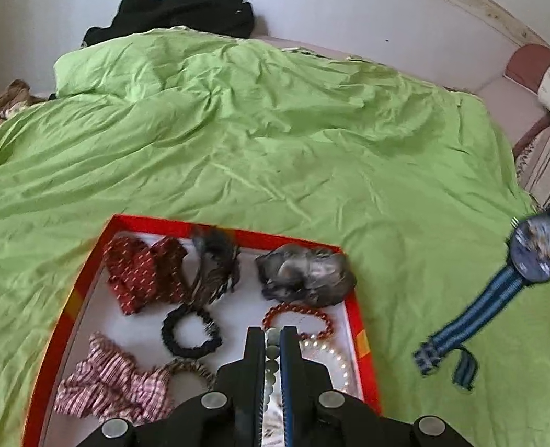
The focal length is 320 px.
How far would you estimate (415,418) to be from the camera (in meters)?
0.23

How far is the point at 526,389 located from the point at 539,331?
0.475 feet

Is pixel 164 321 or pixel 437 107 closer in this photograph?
pixel 164 321

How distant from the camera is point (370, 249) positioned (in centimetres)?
41.3

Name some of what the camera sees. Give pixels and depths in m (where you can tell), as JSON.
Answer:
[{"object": "red bead bracelet", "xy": [296, 314]}, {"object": "black garment", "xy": [182, 10], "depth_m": 0.605}, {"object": "black hair tie", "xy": [188, 334]}, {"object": "red-rimmed white tray", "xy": [258, 238], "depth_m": 0.352}, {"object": "wristwatch", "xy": [537, 251], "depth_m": 0.134}, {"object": "pale bead bracelet", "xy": [336, 358]}]

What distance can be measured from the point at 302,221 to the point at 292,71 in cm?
35.0

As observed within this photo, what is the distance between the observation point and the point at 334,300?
28.6cm

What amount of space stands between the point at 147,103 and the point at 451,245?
580mm

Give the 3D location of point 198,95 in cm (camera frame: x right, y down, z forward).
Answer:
(-14.6, -24.8, 57.6)

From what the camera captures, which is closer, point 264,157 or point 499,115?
point 264,157

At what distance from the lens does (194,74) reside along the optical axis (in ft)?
1.92

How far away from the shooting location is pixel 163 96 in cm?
54.6

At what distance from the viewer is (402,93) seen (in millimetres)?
655

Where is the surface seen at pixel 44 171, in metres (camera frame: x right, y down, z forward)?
(-0.341, -0.086, 0.386)

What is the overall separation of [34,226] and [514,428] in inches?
23.27

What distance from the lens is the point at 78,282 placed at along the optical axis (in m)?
0.24

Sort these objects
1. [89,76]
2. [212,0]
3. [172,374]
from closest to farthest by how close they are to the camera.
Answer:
[172,374] → [89,76] → [212,0]

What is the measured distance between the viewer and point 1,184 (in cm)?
33.2
